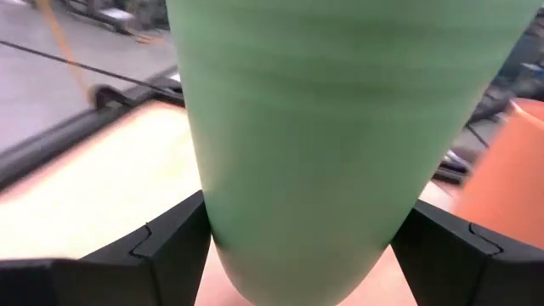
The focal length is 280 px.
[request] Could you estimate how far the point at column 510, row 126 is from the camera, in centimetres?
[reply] Roughly 15.1 centimetres.
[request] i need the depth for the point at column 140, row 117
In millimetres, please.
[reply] Roughly 531 millimetres.
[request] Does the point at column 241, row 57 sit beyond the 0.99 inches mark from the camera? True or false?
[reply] True.
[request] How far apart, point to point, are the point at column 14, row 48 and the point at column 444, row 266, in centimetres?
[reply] Roughly 377.5 centimetres.
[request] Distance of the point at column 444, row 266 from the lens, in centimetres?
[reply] Roughly 7.2 centimetres.
